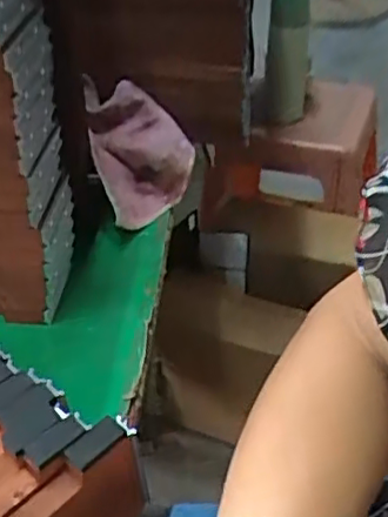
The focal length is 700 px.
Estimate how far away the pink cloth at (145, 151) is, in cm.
68.9
